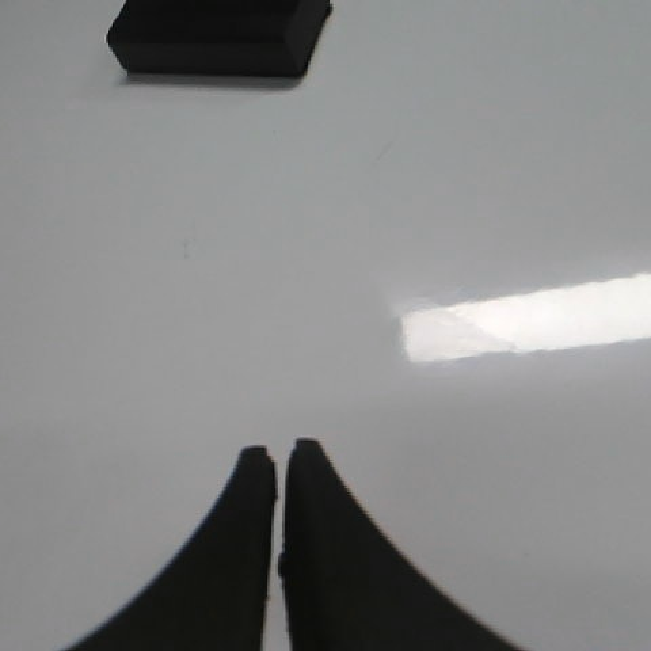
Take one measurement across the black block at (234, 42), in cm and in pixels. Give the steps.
Actual span ≈ 13.4 cm
Endpoints: (106, 42), (318, 42)
Span in pixels = 318 - 106 = 212 px
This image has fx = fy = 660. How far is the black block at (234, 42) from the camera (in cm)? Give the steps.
Distance = focal length * actual span / span in pixels = 660 * 13.4 / 212 = 41.7 cm
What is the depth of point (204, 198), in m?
0.365
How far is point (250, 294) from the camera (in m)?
0.326
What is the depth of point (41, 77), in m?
0.469
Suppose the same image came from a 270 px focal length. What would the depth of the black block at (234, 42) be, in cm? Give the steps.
Distance = focal length * actual span / span in pixels = 270 * 13.4 / 212 = 17.1 cm
